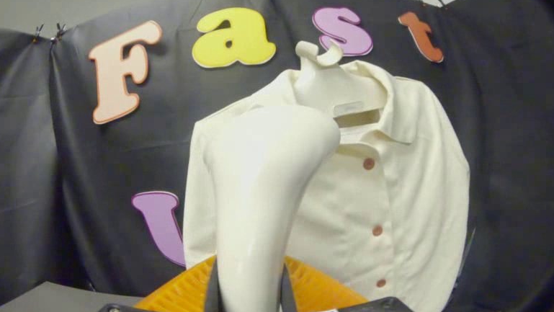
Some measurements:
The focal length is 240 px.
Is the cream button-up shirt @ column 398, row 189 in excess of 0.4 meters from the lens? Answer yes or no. no
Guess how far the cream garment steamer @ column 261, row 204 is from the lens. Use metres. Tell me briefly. 0.117 meters or so.
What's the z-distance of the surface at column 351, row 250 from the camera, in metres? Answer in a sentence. I'd estimate 0.260 meters.
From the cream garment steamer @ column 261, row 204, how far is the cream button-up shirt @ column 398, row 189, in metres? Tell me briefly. approx 0.234 meters
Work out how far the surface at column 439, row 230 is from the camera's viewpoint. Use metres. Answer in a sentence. The camera is 0.281 meters from the surface at column 439, row 230.
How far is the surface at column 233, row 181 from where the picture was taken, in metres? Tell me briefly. Looks like 0.122 meters.
